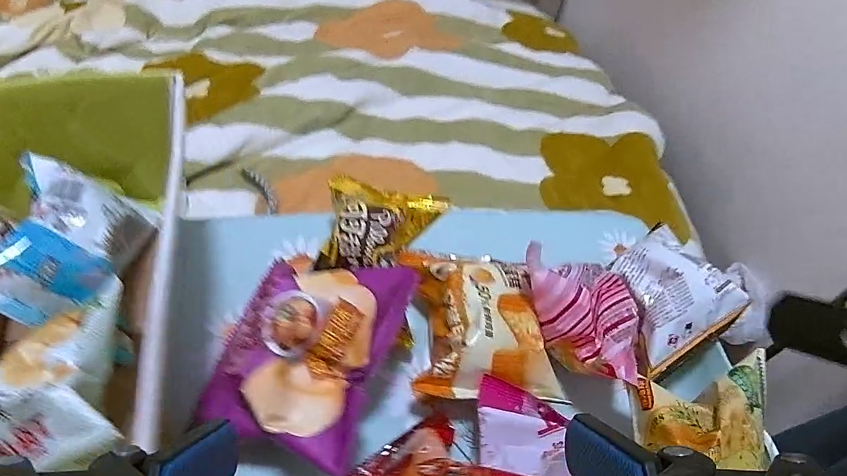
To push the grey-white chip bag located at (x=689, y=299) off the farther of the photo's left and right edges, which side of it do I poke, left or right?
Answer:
Right.
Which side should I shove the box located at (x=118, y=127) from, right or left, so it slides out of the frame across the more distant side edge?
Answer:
Left.
